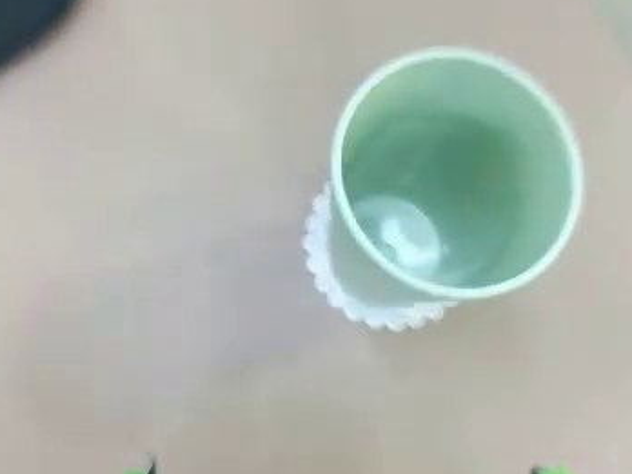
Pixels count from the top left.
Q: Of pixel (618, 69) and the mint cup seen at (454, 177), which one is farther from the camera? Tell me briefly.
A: Pixel (618, 69), by depth.
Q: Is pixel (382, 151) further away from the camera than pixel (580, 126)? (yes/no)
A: No.
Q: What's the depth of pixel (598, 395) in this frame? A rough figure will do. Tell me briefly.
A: Its depth is about 0.36 m.
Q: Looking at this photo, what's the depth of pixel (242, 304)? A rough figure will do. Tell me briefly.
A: Depth: 0.36 m.
